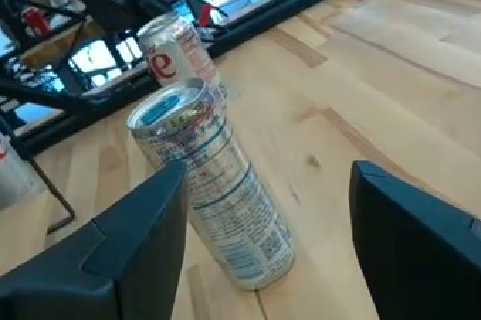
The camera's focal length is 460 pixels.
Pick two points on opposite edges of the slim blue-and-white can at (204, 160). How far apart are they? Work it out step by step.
Physical size ≈ 14.2 cm
Endpoints: (158, 91), (281, 275)
Size in the image = √((281 − 158)² + (275 − 91)²) = 221 px
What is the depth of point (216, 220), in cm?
27.0
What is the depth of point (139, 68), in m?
0.757
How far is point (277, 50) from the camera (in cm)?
64.0
